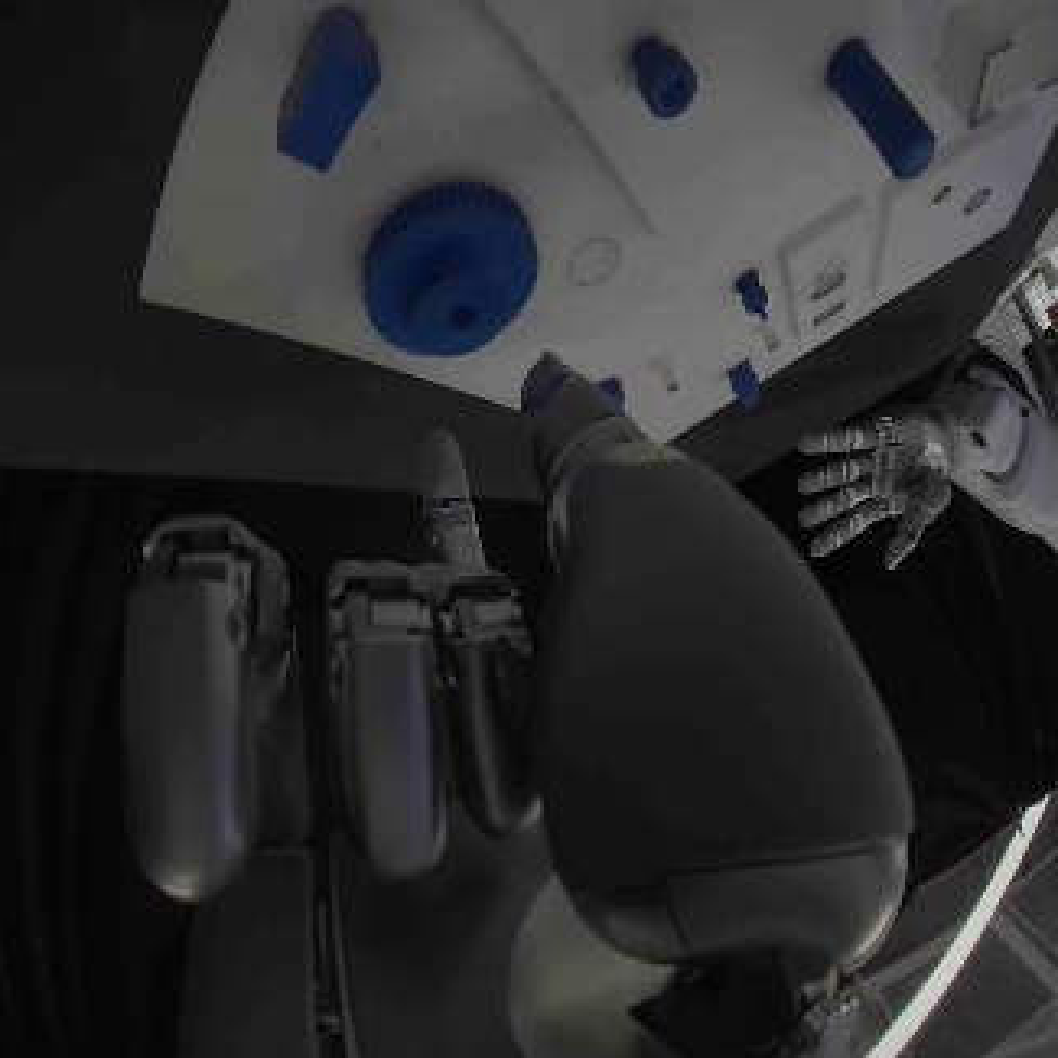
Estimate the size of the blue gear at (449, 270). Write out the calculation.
Physical span ~ 5.1 cm
Edges: (449, 180), (449, 356)
Span in pixels = 356 - 180 = 176 px
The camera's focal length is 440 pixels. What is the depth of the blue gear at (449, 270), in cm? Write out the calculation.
Distance from the camera = focal length * physical span / span in pixels = 440 * 5.1 / 176 = 12.8 cm
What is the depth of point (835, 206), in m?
0.172
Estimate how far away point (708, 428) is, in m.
0.411
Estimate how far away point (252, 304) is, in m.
0.119
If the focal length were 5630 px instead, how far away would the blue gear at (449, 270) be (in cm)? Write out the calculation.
Distance from the camera = focal length * physical span / span in pixels = 5630 * 5.1 / 176 = 163.1 cm
